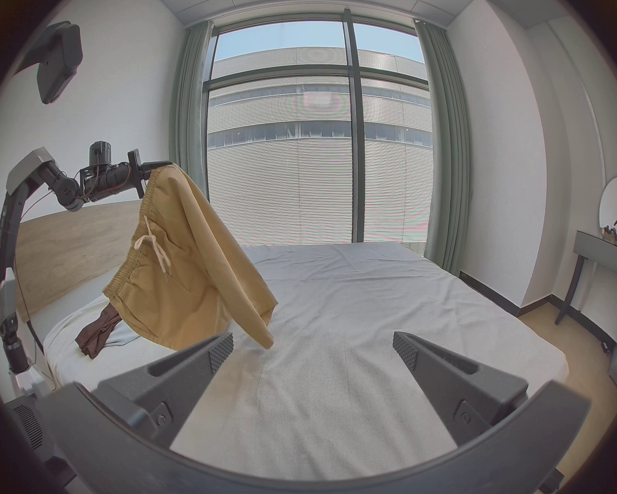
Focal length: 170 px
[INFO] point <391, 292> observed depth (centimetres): 67.3
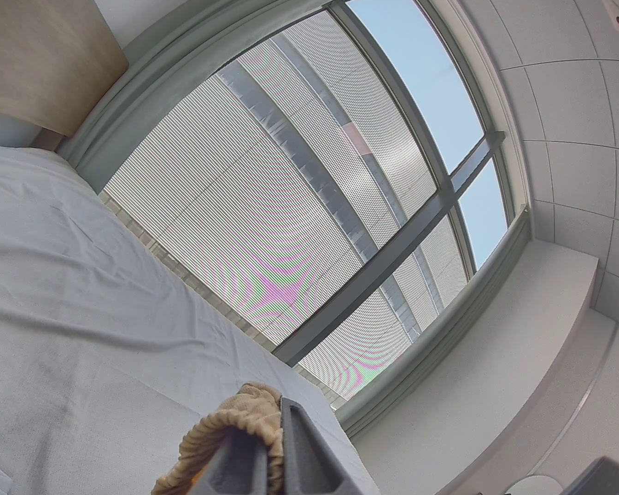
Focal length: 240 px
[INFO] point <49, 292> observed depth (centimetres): 26.7
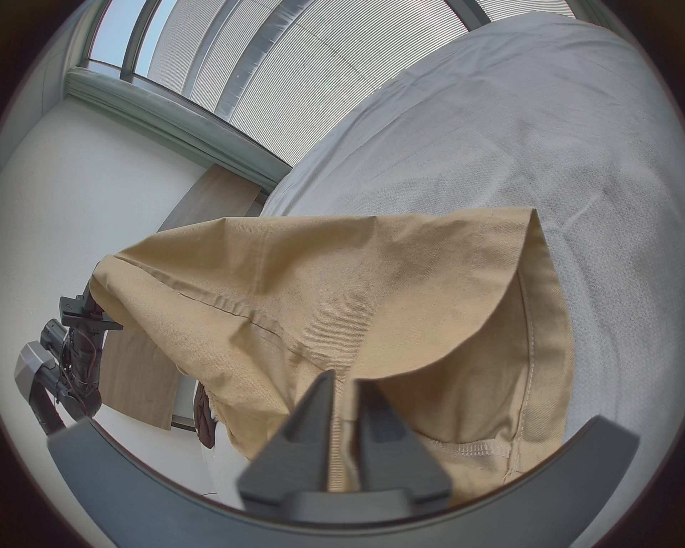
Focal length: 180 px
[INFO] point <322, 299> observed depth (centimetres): 13.2
